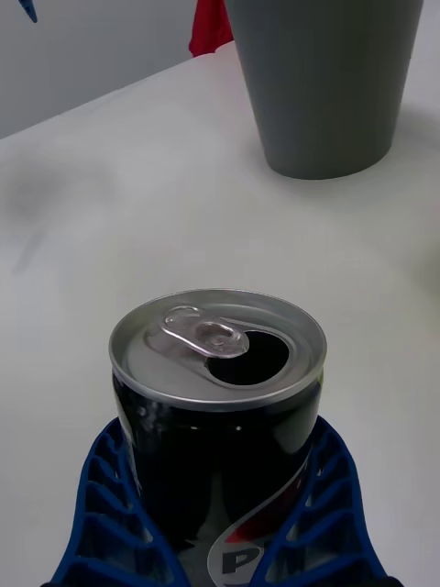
> What's the distance to the gray bin at (324, 83) from the camera position?
A) 699 millimeters
B) 330 millimeters
B) 330 millimeters
> Which is more close to camera, pixel (60, 240) or pixel (277, 94)?
A) pixel (60, 240)
B) pixel (277, 94)
B) pixel (277, 94)
> Given pixel (124, 127) and pixel (77, 53), return the one farther from the camera.
A) pixel (77, 53)
B) pixel (124, 127)
A) pixel (77, 53)
> Would pixel (93, 337) be more than 700 millimeters from the camera in this shot?
A) Yes
B) No
B) No
